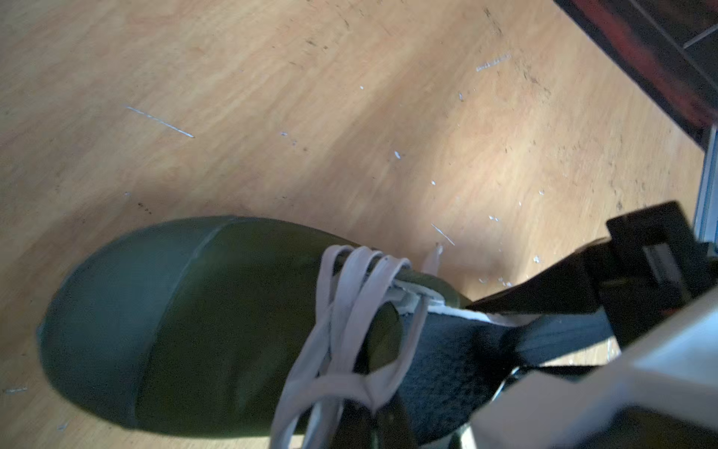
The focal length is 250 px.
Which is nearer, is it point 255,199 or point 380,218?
point 255,199

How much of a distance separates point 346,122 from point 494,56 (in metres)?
0.22

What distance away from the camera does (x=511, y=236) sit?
271mm

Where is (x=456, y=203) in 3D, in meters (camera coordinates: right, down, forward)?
(0.095, -0.022, 0.259)

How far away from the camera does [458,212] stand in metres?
0.26

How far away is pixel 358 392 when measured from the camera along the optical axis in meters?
0.07

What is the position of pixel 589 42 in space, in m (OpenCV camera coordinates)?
(0.344, -0.265, 0.385)

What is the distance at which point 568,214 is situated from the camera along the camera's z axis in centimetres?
30.1

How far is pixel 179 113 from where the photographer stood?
0.20 meters

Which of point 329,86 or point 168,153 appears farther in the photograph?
point 329,86

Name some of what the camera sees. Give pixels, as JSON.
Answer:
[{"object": "insole", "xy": [446, 369]}]

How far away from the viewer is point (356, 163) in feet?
0.77

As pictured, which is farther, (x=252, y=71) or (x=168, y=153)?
(x=252, y=71)

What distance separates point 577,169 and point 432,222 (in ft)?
0.75

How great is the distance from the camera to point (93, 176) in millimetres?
178

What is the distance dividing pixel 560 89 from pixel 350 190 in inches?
13.10

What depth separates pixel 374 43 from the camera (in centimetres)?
26.6
